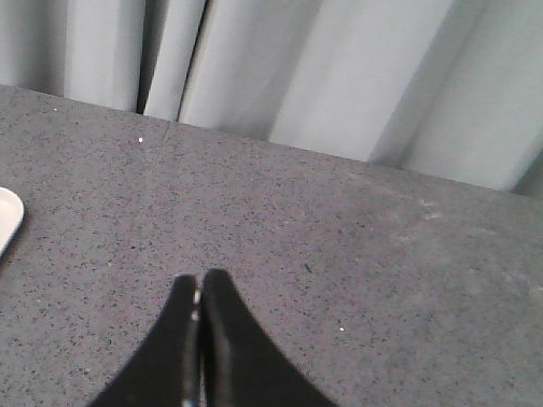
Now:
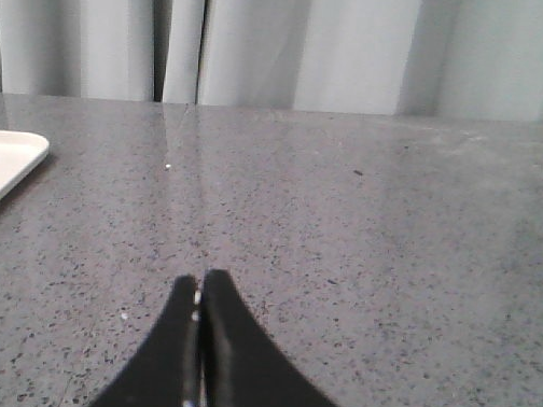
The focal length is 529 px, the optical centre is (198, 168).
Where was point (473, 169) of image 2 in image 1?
[414, 268]
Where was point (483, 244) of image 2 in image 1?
[389, 393]
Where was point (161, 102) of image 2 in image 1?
[144, 114]
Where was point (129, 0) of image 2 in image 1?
[120, 18]
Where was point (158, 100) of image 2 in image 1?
[142, 109]
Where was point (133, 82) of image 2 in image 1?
[117, 92]
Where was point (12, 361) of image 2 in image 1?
out of view
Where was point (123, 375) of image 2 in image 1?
on the gripper
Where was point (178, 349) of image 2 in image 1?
on the gripper
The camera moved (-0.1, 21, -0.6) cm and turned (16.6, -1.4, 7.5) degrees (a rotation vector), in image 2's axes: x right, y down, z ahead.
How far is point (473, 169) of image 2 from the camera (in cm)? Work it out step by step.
Match in image 1: (414, 268)
Lens distortion: small
Corrected for the turn = (414, 268) rotated by (-16.6, 1.4, -7.5) degrees = (474, 408)
Disparity in y = 408 − 169 = 239 px
Pixels from centre = 408 − 168 = 240 px
Depth = (focal length × move down − pixels from centre × move ahead) ÷ disparity = (529 × 21 − 240 × (-0.6)) ÷ 239 = (11109 − (-144)) ÷ 239 = 11253 ÷ 239 = 47.1 cm
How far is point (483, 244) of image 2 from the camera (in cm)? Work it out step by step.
Match in image 1: (389, 393)
Lens distortion: small
Corrected for the turn = (389, 393) rotated by (-16.6, 1.4, -7.5) degrees = (486, 573)
Disparity in y = 573 − 244 = 329 px
Pixels from centre = 573 − 168 = 405 px
Depth = (focal length × move down − pixels from centre × move ahead) ÷ disparity = (529 × 21 − 405 × (-0.6)) ÷ 329 = (11109 − (-243)) ÷ 329 = 11352 ÷ 329 = 34.5 cm
